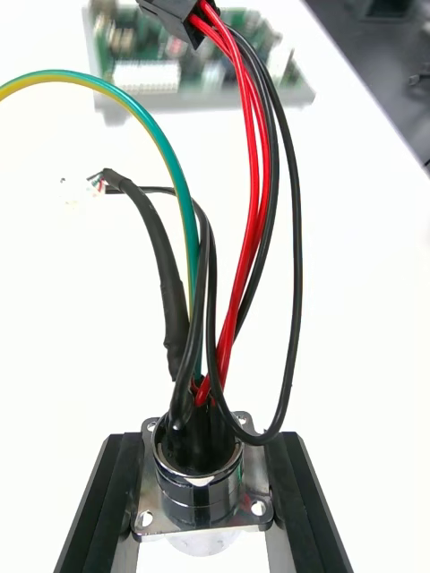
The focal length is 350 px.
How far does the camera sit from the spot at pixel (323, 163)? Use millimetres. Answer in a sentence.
It's about 498 mm away.
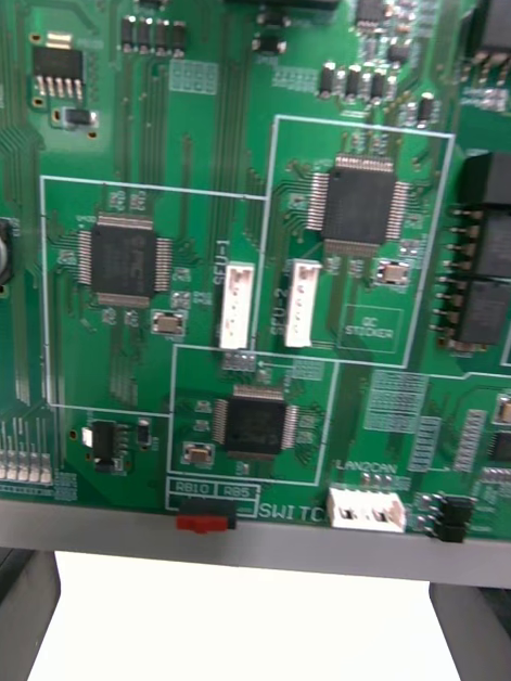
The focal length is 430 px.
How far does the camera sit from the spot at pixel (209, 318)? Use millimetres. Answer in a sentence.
It's about 67 mm away.
